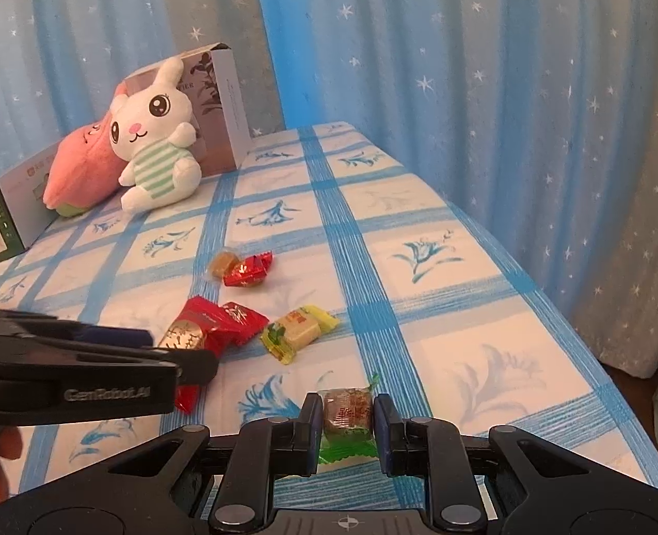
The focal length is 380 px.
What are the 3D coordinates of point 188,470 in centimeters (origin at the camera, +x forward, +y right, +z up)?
(7.0, -3.0, -4.2)

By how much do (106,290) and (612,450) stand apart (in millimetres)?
405

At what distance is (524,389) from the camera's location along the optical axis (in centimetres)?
18.0

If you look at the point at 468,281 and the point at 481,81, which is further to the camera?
the point at 481,81

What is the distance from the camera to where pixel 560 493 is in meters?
0.05

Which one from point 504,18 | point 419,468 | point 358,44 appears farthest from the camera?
point 358,44

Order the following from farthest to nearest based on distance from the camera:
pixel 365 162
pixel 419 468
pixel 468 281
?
pixel 365 162 > pixel 468 281 > pixel 419 468

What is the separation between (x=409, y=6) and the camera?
555 millimetres

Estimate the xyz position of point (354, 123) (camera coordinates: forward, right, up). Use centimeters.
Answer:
(70.3, 4.6, 27.5)

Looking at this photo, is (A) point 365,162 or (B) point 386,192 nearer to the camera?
(B) point 386,192

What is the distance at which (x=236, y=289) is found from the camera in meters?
0.29

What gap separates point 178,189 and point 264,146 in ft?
0.72

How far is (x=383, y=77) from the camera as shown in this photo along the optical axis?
63.7cm

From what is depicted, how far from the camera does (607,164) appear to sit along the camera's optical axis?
0.66 m

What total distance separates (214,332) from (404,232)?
181 mm

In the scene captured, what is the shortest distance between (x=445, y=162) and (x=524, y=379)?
23.43 inches

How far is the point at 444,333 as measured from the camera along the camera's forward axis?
0.736 feet

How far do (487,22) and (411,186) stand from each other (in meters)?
0.40

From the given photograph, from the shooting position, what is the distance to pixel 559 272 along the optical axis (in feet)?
2.80

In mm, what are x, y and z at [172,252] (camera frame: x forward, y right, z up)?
(356, -152, 17)

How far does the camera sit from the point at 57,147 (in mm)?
580

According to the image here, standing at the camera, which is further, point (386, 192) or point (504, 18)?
point (504, 18)

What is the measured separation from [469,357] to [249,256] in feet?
0.59
